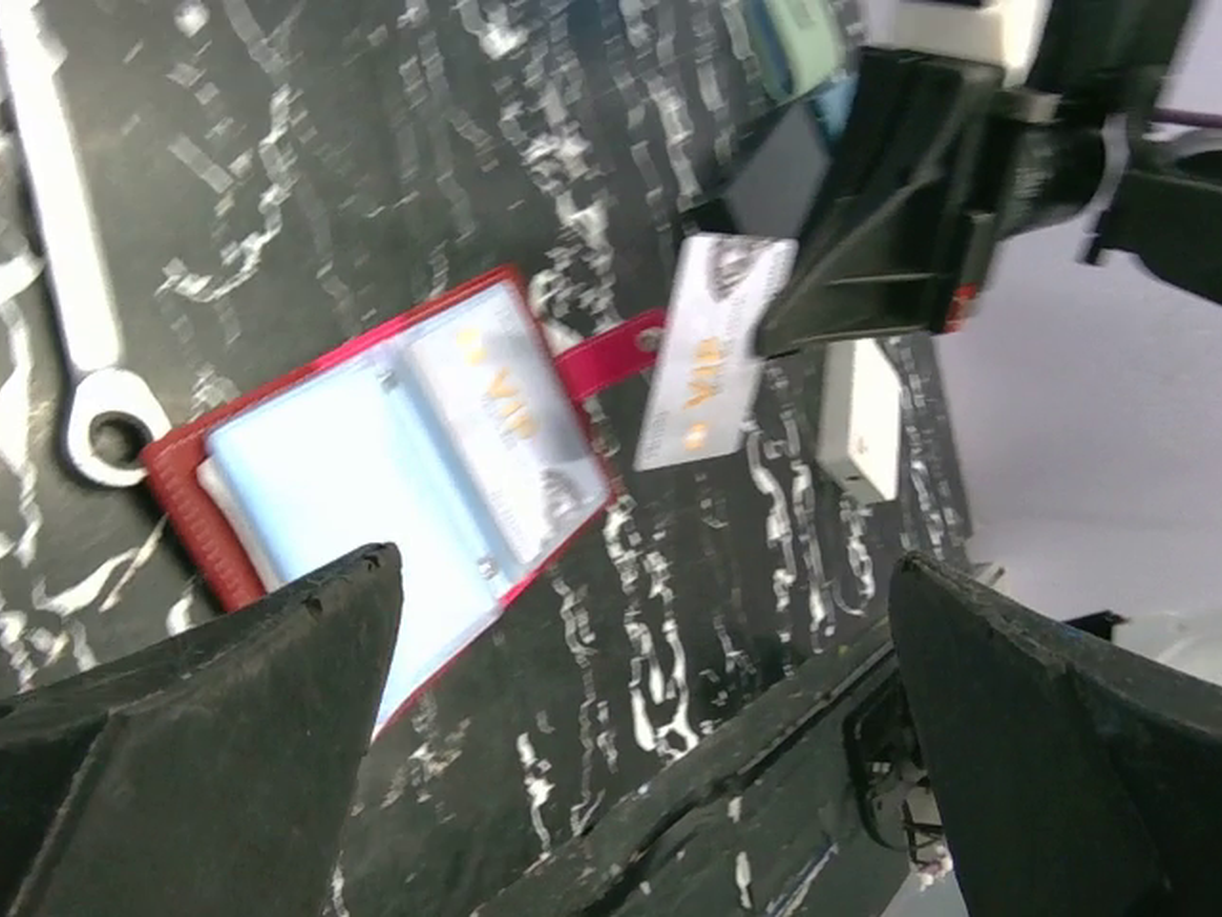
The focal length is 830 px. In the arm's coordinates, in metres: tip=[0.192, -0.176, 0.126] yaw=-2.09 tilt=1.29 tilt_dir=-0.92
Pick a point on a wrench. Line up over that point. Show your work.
Wrench: at (111, 400)
Spot straight below the gripper: (262, 588)
Error right in the image: about -0.045 m
Error up in the image: about 0.042 m
Image right, in the arm's axes = (cos(yaw), sin(yaw)) = (cos(-2.09), sin(-2.09)) = (-0.496, -0.868)
Image up, in the arm's axes = (-sin(yaw), cos(yaw)) = (0.868, -0.496)
Move = error right * image right + error up * image up = -0.045 * (-0.496, -0.868) + 0.042 * (0.868, -0.496) = (0.059, 0.018) m
New position = tip + move = (0.192, -0.176) + (0.059, 0.018) = (0.251, -0.158) m
Length of the move = sqrt(0.059^2 + 0.018^2) = 0.062 m
Lined up before moving (within 0.02 m)? 0.062 >= 0.02, so no
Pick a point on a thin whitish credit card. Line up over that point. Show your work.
Thin whitish credit card: at (734, 268)
Spot straight below the gripper: (262, 588)
Error right in the image: about 0.110 m
Error up in the image: about 0.112 m
Image right, in the arm's axes = (cos(yaw), sin(yaw)) = (cos(-2.09), sin(-2.09)) = (-0.496, -0.868)
Image up, in the arm's axes = (-sin(yaw), cos(yaw)) = (0.868, -0.496)
Move = error right * image right + error up * image up = 0.110 * (-0.496, -0.868) + 0.112 * (0.868, -0.496) = (0.043, -0.151) m
New position = tip + move = (0.192, -0.176) + (0.043, -0.151) = (0.235, -0.327) m
Length of the move = sqrt(0.043^2 + (-0.151)^2) = 0.157 m
Lined up before moving (within 0.02 m)? 0.157 >= 0.02, so no
